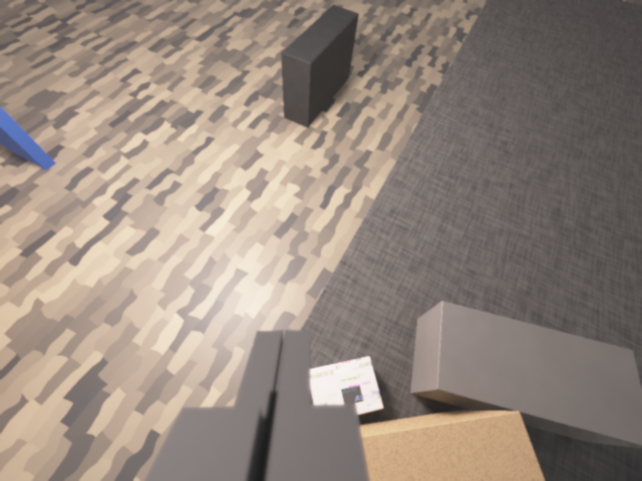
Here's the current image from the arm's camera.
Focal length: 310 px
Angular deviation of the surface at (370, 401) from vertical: 90 degrees
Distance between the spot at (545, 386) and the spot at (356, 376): 220 millimeters
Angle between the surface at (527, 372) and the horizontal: 0 degrees
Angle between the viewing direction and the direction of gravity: 29 degrees
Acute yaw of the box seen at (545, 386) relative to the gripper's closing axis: 15 degrees
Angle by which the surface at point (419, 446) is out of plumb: 90 degrees
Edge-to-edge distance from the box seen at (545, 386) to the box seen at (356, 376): 50 millimeters
